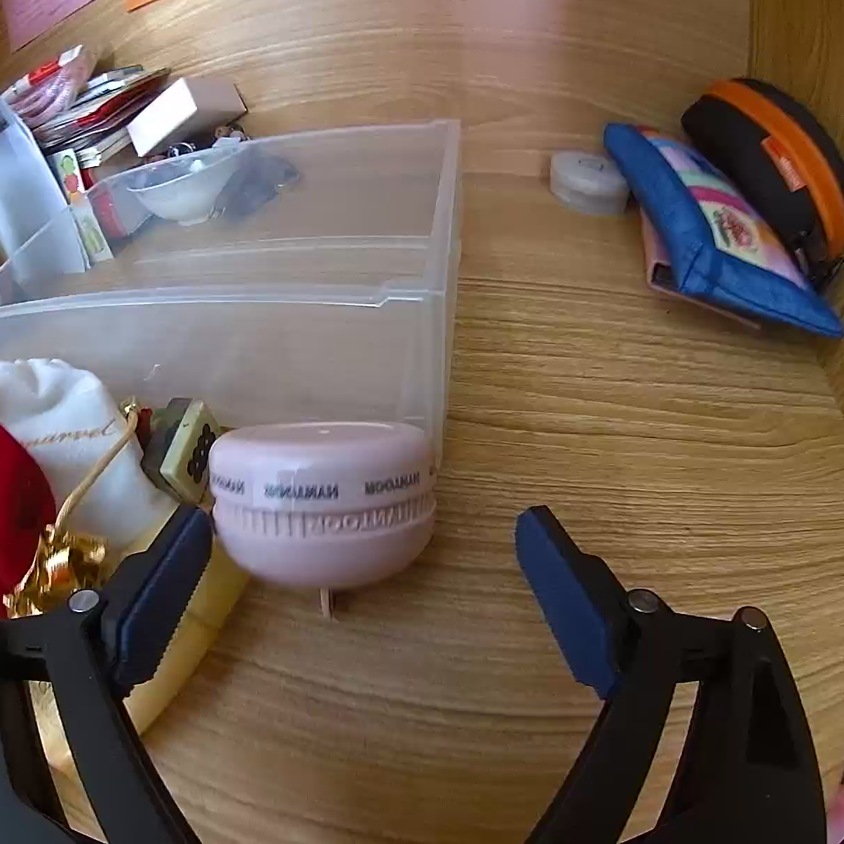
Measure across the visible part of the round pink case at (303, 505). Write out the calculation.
Real span: about 5.6 cm
Edge pixels: (214, 508), (434, 503)
Span in pixels = sqrt((434 - 214)^2 + (508 - 503)^2) = 220 px
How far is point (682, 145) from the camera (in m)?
0.191
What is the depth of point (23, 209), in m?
0.274
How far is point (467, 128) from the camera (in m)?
0.288
